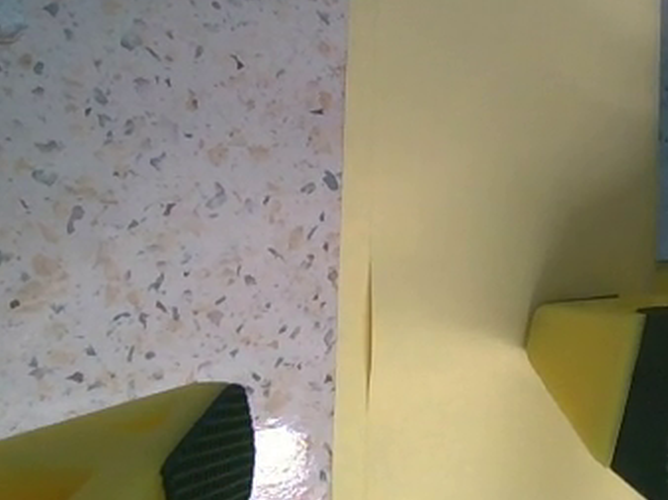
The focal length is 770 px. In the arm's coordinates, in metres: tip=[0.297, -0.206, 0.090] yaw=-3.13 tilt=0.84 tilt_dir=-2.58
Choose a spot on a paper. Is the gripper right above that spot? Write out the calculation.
Paper: at (489, 141)
Where the gripper would land: (181, 290)
Error right in the picture ≈ 0.080 m
Error up in the picture ≈ 0.026 m
Picture right, in the arm's axes = (cos(yaw), sin(yaw)) = (cos(-3.13), sin(-3.13)) = (-1.000, -0.012)
Picture up, in the arm's axes = (-sin(yaw), cos(yaw)) = (0.012, -1.000)
Move = error right × picture right + error up × picture up = 0.080 × (-1.000, -0.012) + 0.026 × (0.012, -1.000) = (-0.080, -0.027) m
Target = tip + move = (0.297, -0.206) + (-0.080, -0.027) = (0.217, -0.233) m
Length of the move = √((-0.080)² + (-0.027)²) = 0.084 m
Lined up (within 0.02 m)? 0.084 ≥ 0.02, so no
